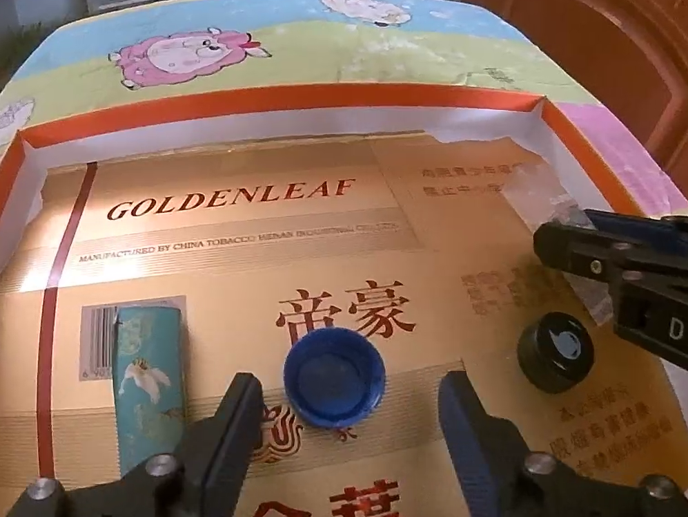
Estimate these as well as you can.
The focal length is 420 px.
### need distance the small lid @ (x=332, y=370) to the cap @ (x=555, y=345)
3.2 in

